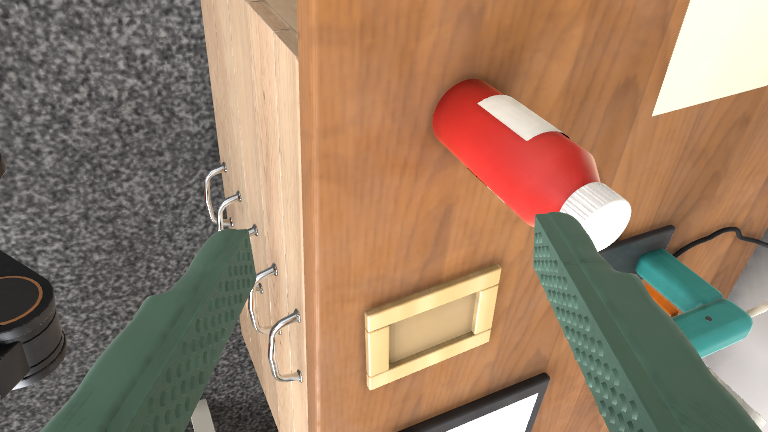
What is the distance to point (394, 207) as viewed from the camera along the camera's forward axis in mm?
419

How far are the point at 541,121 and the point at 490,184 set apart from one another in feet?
0.153

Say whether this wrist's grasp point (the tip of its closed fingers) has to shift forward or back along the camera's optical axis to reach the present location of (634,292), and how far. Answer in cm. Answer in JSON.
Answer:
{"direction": "back", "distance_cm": 4.9}

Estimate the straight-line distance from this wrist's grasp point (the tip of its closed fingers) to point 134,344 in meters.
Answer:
0.077

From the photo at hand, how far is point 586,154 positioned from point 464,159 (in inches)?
3.05

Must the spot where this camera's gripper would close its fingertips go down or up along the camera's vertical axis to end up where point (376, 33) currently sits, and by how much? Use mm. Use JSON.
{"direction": "up", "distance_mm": 114}

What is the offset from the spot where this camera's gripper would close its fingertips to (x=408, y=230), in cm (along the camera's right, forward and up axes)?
(1.6, 27.2, -0.2)

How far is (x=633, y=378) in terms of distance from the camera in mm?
95

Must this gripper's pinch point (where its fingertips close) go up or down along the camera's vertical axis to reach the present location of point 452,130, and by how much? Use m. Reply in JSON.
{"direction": "up", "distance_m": 0.063}

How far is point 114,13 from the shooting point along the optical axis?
975 millimetres

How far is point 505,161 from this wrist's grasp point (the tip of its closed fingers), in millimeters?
178

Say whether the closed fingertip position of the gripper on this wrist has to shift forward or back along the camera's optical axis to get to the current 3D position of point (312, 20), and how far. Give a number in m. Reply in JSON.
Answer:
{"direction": "forward", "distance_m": 0.146}

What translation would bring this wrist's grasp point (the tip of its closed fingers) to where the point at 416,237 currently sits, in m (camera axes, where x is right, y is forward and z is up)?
(0.023, 0.280, -0.008)

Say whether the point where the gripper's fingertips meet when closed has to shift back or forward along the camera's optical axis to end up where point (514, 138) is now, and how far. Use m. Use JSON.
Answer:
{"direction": "forward", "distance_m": 0.161}

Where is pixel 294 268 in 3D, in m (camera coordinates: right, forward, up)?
(-0.116, 0.748, -0.068)

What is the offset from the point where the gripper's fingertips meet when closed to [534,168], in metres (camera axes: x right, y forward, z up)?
(0.079, 0.144, 0.035)

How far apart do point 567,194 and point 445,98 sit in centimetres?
11.4

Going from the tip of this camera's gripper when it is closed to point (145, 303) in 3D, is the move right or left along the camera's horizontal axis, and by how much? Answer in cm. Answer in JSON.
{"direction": "left", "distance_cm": 5.5}

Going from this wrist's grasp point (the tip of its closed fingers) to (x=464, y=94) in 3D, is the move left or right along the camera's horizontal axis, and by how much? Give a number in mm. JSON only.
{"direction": "right", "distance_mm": 49}

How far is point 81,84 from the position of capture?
1015 mm
